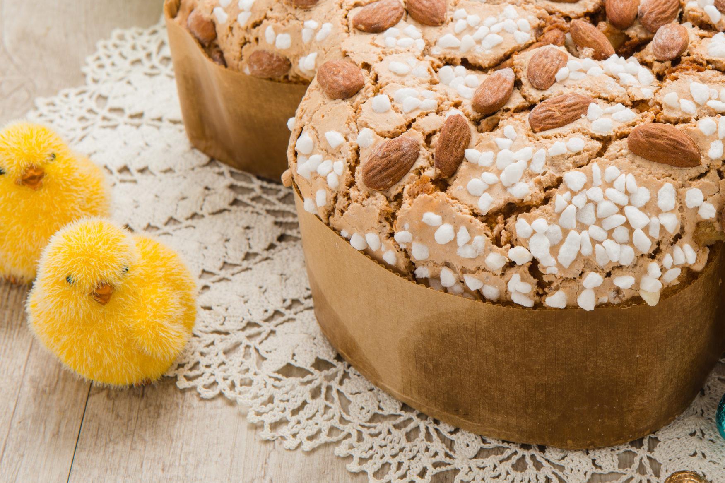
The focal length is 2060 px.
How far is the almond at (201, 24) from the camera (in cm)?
75.4
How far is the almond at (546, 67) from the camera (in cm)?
66.6
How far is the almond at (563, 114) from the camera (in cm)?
67.1
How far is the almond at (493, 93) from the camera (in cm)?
66.1
